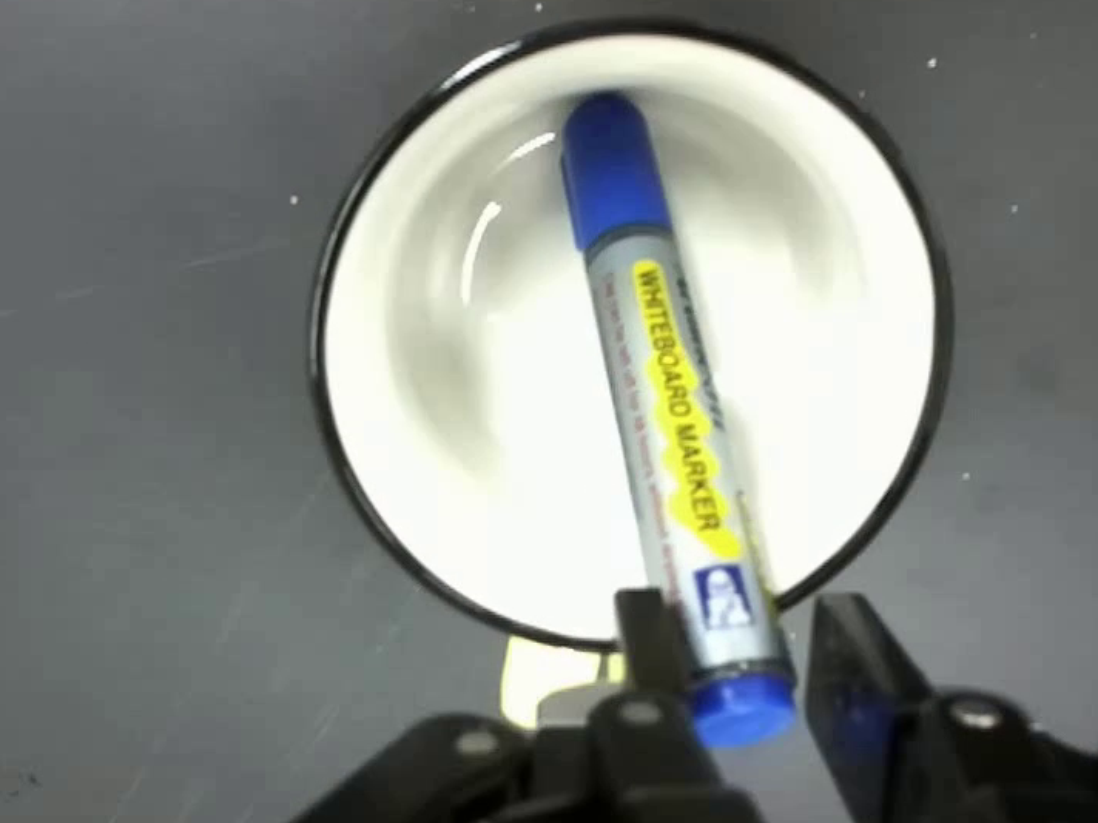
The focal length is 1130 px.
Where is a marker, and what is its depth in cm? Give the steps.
Position in the image: (674, 399)
Opposite edges: (619, 433), (719, 406)
Span in pixels = √((719 - 619)² + (433 - 406)²) = 104 px
Physical span ≈ 1.6 cm
Depth = focal length × physical span / span in pixels = 1130 × 1.6 / 104 = 17.4 cm
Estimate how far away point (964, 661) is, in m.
0.28
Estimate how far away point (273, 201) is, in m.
0.25
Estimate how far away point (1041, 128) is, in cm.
23.8
